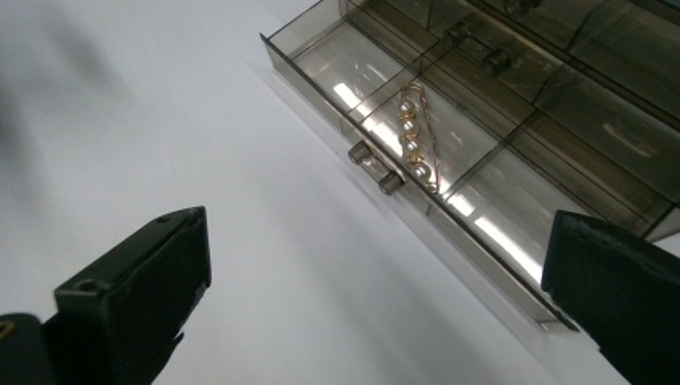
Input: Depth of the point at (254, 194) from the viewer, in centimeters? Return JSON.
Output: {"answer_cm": 20.9}
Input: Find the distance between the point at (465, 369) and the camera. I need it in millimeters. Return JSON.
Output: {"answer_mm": 159}
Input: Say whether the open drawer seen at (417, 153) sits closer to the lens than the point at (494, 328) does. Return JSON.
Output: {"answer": false}
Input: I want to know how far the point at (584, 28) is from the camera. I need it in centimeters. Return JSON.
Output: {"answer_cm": 12.8}
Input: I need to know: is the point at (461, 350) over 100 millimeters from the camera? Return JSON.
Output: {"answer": true}
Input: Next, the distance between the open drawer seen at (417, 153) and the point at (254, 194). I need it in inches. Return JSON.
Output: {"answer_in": 4.0}
